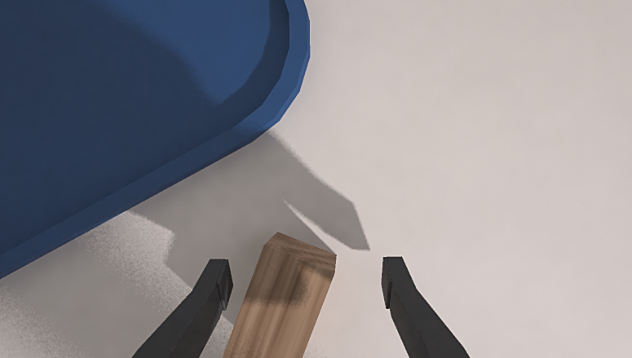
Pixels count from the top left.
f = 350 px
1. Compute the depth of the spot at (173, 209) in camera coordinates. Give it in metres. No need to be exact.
It's 0.17 m away.
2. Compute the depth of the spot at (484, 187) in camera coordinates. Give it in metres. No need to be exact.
It's 0.16 m away.
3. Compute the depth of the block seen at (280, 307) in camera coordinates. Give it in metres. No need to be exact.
It's 0.14 m away.
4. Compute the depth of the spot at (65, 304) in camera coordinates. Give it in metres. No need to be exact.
It's 0.18 m away.
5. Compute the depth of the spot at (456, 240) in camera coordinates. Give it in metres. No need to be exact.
It's 0.16 m away.
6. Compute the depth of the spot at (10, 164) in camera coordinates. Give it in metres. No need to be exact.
It's 0.17 m away.
